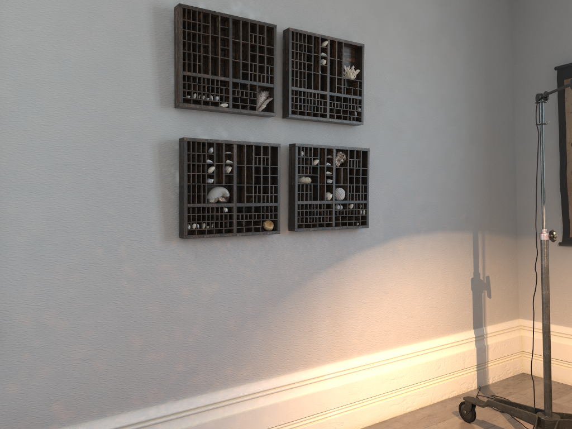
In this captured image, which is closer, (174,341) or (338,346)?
(174,341)

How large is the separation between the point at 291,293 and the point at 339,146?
79 cm

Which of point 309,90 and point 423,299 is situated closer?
point 309,90

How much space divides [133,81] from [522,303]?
9.47ft

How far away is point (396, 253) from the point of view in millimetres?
2774

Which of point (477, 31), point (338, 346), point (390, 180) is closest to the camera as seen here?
point (338, 346)

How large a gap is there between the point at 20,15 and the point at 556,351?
342 cm

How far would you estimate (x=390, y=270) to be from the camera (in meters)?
2.75

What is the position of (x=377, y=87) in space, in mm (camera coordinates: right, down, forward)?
(499, -674, 2709)

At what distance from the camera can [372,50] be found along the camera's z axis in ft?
8.83

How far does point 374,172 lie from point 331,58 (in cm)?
65

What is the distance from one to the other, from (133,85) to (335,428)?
1863 mm

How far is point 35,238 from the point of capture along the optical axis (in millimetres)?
1775

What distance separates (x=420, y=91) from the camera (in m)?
2.90

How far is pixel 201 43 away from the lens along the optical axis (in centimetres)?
206

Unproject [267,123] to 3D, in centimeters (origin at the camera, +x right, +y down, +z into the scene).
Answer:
(-9, -41, 232)

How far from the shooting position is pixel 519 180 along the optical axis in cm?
340

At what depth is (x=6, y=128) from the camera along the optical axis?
1.73 m

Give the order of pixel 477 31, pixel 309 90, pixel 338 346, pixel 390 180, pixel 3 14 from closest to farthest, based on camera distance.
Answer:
pixel 3 14 → pixel 309 90 → pixel 338 346 → pixel 390 180 → pixel 477 31

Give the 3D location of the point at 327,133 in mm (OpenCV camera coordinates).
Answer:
(211, -396, 2515)

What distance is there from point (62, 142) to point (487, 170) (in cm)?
258

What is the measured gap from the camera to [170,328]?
2046mm

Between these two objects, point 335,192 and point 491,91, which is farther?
point 491,91
